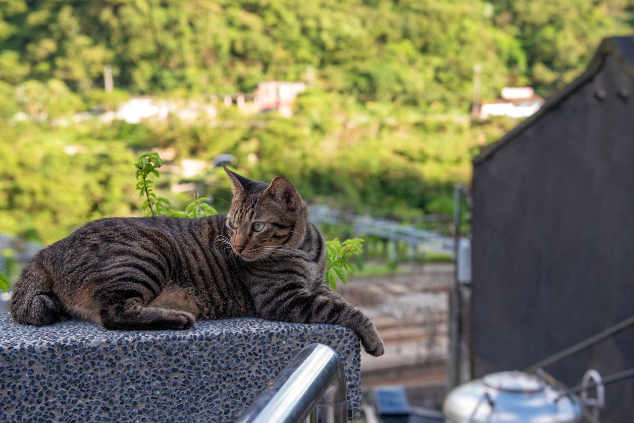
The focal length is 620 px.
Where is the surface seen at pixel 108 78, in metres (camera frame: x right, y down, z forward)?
(-8.37, -5.33, 24.88)

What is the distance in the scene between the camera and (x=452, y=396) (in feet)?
14.5

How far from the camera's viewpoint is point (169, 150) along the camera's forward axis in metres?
23.0

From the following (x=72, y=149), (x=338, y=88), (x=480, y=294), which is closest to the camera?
(x=480, y=294)

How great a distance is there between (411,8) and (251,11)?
933 centimetres

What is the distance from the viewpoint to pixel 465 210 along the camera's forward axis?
23.7 meters

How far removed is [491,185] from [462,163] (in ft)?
69.9

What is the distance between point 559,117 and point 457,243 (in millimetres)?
3004

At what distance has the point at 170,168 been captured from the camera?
22.6 m

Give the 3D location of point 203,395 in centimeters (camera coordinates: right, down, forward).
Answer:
(-21, 34, 114)

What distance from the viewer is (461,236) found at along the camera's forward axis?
9.52m

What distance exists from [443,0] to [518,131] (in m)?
30.1

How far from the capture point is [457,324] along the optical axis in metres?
8.49

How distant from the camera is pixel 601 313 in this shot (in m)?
5.47

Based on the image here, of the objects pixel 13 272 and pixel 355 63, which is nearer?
pixel 13 272

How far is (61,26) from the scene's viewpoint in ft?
81.0

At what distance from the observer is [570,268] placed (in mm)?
5902

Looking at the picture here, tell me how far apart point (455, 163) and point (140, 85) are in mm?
14009

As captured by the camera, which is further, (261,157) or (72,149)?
(261,157)

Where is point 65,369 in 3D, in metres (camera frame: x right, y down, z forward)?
(-0.44, 0.28, 1.09)

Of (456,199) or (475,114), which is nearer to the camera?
(456,199)

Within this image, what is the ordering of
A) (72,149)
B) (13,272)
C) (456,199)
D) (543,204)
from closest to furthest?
(543,204) < (456,199) < (13,272) < (72,149)

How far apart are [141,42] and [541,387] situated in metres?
23.9
